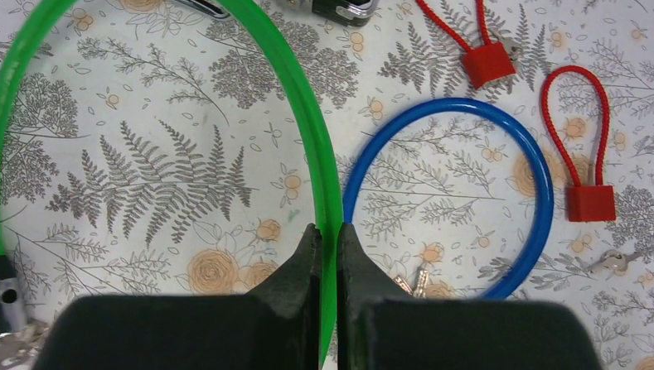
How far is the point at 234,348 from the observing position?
31 millimetres

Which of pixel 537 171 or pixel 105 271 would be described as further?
pixel 537 171

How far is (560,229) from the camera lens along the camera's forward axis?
31.5 centimetres

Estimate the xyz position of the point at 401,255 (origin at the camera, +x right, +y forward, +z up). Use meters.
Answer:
(0.063, 0.303, -0.060)

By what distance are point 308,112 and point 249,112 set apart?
0.518ft

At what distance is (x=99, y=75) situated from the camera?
0.28m

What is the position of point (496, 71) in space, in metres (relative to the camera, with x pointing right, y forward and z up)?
(0.139, 0.292, 0.093)

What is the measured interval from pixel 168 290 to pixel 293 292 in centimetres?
24.7

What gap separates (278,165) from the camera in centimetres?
29.6

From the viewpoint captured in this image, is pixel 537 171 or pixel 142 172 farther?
pixel 537 171

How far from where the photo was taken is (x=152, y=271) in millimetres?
286

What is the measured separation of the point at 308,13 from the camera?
299 millimetres

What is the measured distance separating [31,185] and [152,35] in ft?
0.50

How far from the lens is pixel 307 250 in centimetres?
11.2

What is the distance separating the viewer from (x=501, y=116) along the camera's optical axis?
0.30 metres

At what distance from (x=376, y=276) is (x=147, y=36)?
0.29 metres

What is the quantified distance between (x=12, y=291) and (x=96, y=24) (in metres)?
0.21

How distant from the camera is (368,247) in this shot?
301 millimetres

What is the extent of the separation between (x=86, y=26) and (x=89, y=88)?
4.9 cm

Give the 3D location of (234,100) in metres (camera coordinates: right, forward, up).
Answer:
(-0.076, 0.294, 0.069)
